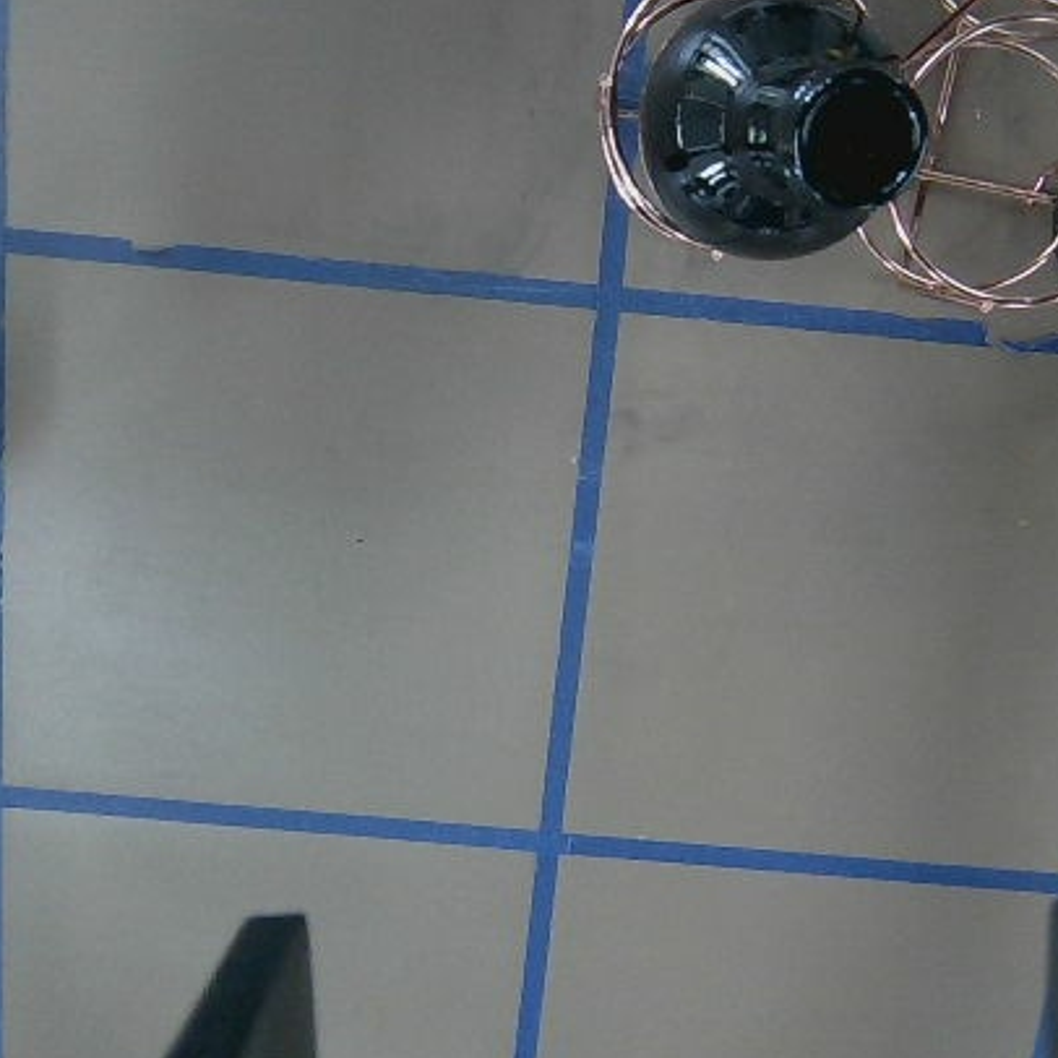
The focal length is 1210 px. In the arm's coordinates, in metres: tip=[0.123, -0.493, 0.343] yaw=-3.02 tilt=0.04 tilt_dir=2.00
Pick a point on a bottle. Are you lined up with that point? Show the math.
Bottle: at (780, 123)
Spot straight below the gripper: (601, 502)
Gap right in the picture: about 0.031 m
Gap up in the picture: about 0.116 m
Picture right, in the arm's axes = (cos(yaw), sin(yaw)) = (cos(-3.02), sin(-3.02)) = (-0.993, -0.121)
Picture up, in the arm's axes = (-sin(yaw), cos(yaw)) = (0.121, -0.993)
Move = gap right * picture right + gap up * picture up = 0.031 * (-0.993, -0.121) + 0.116 * (0.121, -0.993) = (-0.017, -0.119) m
Goal = tip + move = (0.123, -0.493) + (-0.017, -0.119) = (0.106, -0.612) m
Distance to move = sqrt((-0.017)^2 + (-0.119)^2) = 0.120 m
Lined up (within 0.02 m)? 0.120 >= 0.02, so no
